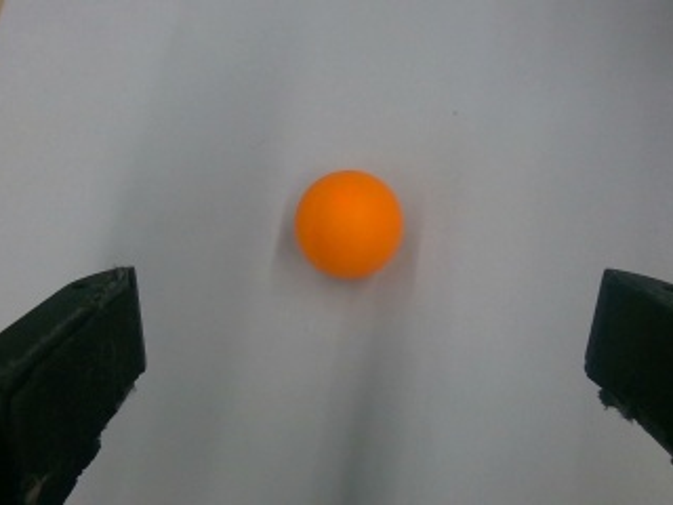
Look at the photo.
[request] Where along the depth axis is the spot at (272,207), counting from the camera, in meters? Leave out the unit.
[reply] 0.205
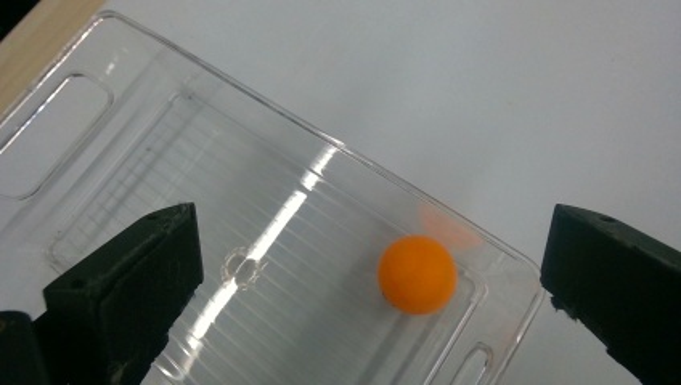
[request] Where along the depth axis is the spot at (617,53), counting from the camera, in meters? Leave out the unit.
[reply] 0.228
